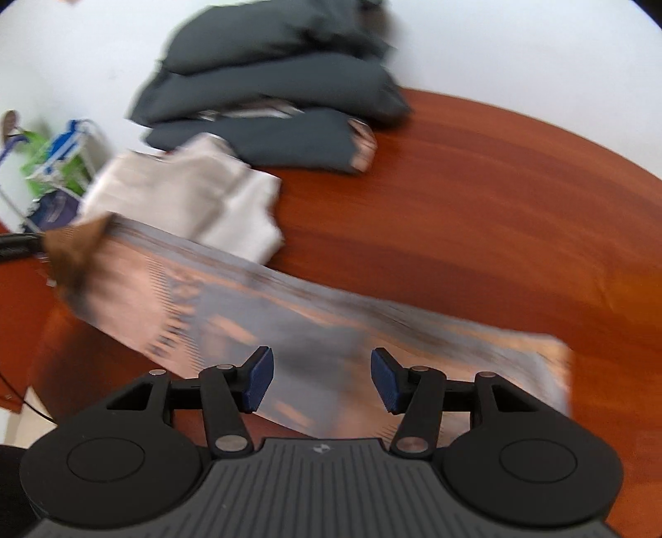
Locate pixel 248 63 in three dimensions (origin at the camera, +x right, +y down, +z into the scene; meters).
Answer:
(-0.097, -0.282, 0.323)

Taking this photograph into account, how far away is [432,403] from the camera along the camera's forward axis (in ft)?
0.240

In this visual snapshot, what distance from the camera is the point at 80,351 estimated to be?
0.295 meters

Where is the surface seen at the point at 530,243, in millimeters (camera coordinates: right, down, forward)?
(223, -39, 276)

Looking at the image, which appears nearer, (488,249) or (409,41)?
(488,249)

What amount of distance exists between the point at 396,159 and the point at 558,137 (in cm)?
30.9

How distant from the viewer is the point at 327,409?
0.227m

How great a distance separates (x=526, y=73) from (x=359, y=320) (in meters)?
0.476

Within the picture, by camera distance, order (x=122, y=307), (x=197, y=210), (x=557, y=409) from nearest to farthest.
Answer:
(x=557, y=409) → (x=122, y=307) → (x=197, y=210)

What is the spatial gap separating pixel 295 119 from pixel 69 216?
128.0cm

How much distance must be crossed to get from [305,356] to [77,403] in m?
0.292

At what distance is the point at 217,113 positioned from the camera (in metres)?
0.389

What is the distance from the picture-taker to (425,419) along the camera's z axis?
6.6cm

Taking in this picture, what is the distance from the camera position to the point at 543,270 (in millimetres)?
259

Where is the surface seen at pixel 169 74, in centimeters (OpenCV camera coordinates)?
(-26.7, -35.8, 40.4)

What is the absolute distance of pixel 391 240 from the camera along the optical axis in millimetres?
304

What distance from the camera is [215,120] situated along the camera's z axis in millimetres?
395

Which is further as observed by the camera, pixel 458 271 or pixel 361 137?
pixel 361 137

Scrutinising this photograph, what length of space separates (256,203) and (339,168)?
101 mm

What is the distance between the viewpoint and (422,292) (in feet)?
0.888

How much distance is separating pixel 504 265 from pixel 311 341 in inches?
7.92

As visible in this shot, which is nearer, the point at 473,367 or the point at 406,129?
the point at 473,367

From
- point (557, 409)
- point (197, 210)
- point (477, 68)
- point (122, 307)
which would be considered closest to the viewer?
point (557, 409)
